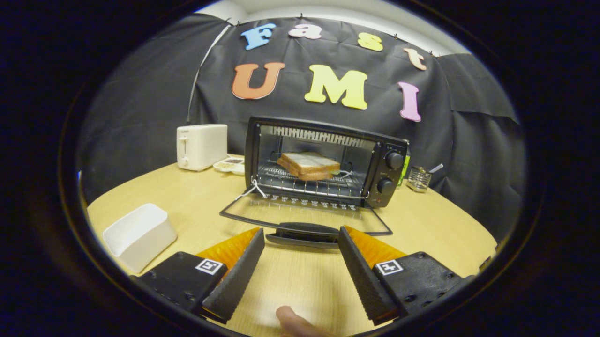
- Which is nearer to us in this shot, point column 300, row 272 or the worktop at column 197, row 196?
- Point column 300, row 272 is the nearer one.
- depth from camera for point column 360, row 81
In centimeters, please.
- It's 69.2 cm away.
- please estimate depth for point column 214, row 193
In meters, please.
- About 0.326 m from the camera.
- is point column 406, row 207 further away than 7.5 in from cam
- yes
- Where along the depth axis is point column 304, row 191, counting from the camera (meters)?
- Its depth is about 0.309 m.
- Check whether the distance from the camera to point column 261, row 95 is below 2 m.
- yes
